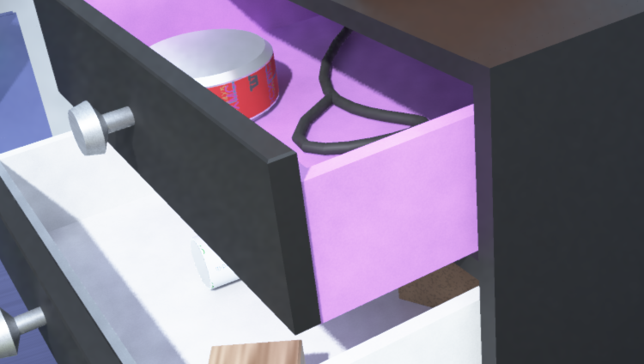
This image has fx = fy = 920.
I want to know how far the spot at pixel column 298, row 122 is from the camera. -> 20.1 inches.
What is the depth value of the spot at pixel column 555, row 10? -> 15.1 inches.
distance camera the spot at pixel column 568, row 310 -> 16.5 inches.
what depth is the spot at pixel column 461, row 100 at -> 20.6 inches.
Quick one: depth of the spot at pixel column 100, row 276? -> 22.7 inches.
Roughly how far is the spot at pixel column 298, row 122 from the spot at pixel column 555, row 10 in the actual scene? -> 6.9 inches.
Depth of the spot at pixel column 42, row 344 from the viewer? -> 30.9 inches.
